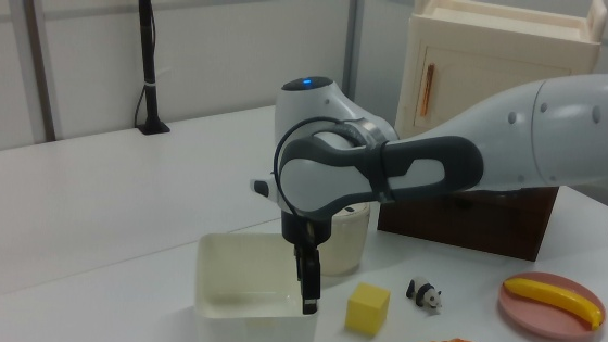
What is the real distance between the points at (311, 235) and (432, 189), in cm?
28.7
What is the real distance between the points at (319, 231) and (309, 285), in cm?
7.8
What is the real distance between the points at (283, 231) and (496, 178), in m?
0.375
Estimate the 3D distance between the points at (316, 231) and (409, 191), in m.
0.260
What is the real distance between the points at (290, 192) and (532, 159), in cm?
27.7
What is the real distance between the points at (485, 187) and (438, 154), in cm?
6.3
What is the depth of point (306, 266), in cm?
94.2
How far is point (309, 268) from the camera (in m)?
0.942
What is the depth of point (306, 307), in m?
0.994
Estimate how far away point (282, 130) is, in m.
0.863
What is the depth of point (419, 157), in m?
0.687
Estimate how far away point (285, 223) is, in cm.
95.4
